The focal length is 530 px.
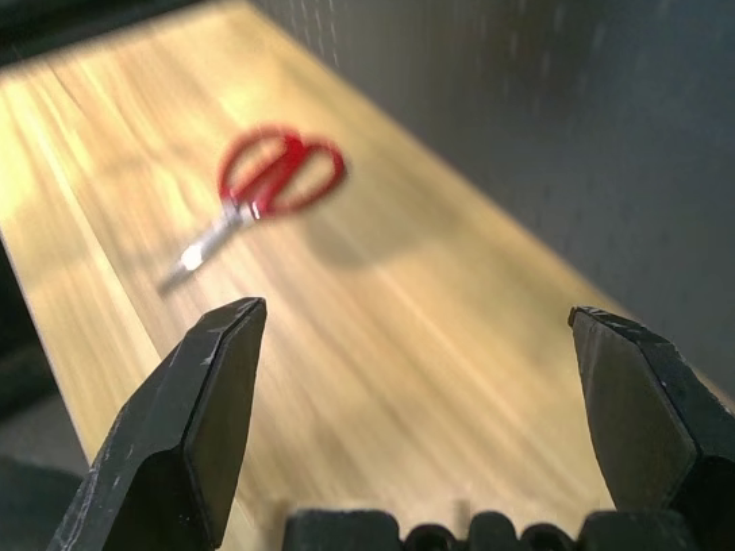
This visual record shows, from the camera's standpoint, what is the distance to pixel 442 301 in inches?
12.68

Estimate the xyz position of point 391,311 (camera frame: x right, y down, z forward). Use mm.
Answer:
(14, 21, 320)

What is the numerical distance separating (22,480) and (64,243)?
0.164 meters

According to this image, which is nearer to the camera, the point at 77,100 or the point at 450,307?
the point at 450,307

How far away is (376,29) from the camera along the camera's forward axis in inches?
15.41

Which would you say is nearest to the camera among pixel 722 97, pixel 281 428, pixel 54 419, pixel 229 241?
pixel 722 97

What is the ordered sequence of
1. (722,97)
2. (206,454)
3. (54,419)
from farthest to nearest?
(54,419), (722,97), (206,454)

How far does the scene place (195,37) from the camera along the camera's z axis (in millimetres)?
525

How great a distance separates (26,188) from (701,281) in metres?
0.443

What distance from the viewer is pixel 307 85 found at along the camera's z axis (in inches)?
18.40

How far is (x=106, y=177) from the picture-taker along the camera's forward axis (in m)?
0.403

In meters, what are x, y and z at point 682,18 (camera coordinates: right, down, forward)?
(0.125, -0.102, 0.211)

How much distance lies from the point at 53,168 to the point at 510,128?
0.337 meters

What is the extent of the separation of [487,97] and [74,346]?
286 millimetres

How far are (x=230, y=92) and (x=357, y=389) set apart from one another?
0.993ft

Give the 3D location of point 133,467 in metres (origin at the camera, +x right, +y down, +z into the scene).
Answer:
(-0.032, 0.027, 0.074)

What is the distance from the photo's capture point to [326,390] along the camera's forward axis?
0.289m

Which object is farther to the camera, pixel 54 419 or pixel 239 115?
pixel 54 419

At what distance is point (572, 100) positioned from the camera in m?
0.276

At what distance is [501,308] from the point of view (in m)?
0.317

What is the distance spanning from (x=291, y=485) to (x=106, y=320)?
6.12 inches

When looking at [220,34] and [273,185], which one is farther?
[220,34]

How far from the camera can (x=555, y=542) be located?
6.0cm
